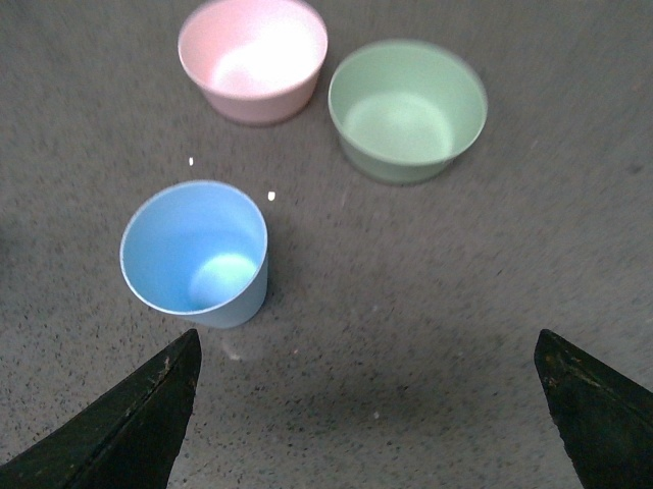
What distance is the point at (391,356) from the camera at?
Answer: approximately 27.1 centimeters
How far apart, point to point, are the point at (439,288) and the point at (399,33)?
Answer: approximately 26.6 centimeters
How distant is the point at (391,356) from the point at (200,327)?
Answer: approximately 13.0 centimeters
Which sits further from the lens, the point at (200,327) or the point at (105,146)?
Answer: the point at (105,146)
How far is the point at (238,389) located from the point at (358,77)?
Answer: approximately 26.0 centimeters
